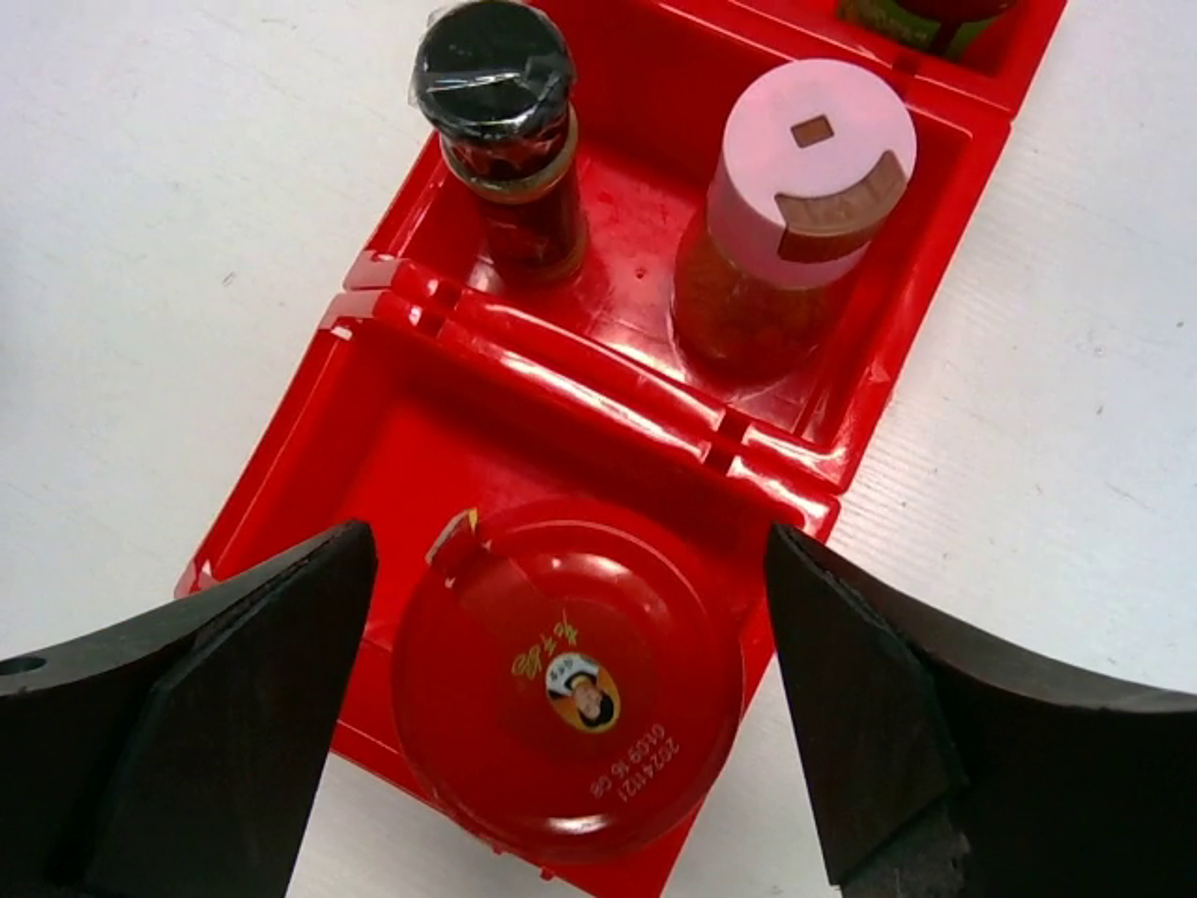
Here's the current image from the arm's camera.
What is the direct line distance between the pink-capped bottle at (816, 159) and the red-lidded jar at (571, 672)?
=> 13.2cm
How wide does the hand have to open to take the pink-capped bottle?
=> 4.3cm
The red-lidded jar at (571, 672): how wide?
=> 6.4cm
